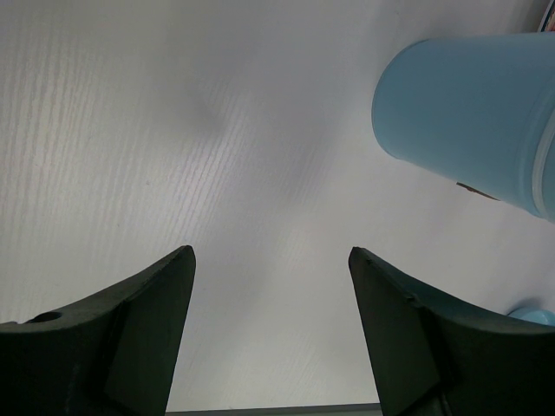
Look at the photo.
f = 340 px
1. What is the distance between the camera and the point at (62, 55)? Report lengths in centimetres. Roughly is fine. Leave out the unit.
20
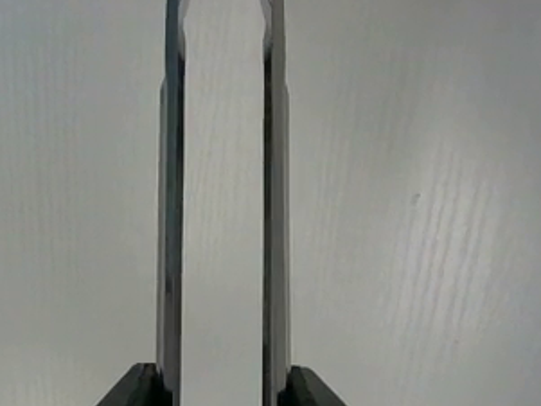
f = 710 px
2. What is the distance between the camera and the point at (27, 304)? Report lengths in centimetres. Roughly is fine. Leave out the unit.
34
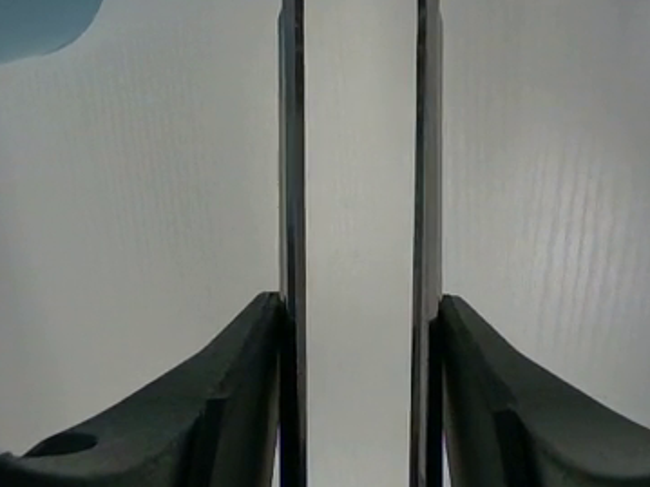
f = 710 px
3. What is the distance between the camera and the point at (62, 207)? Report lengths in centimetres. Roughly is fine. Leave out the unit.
38
